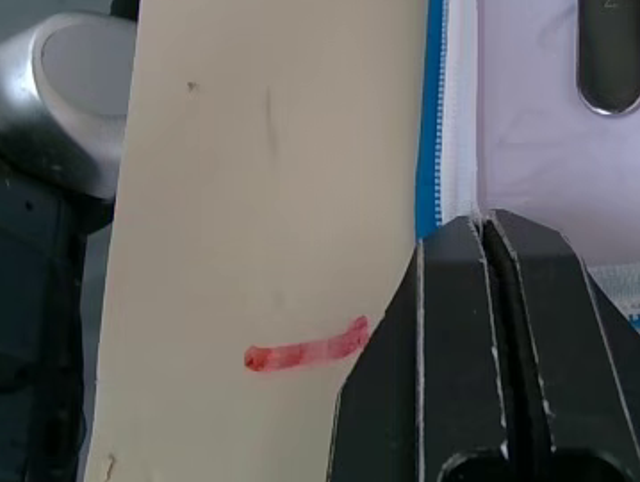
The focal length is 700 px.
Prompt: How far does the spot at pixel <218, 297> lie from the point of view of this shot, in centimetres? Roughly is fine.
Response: 12 cm.

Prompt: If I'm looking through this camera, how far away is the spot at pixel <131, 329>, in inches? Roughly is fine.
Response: 5 in.

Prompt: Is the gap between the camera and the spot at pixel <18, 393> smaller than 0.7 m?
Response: Yes.

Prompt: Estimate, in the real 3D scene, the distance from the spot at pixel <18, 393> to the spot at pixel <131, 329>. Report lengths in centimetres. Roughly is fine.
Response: 19 cm.

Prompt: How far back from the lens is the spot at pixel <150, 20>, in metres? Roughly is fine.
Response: 0.16 m.

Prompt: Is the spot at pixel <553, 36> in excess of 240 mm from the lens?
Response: No.

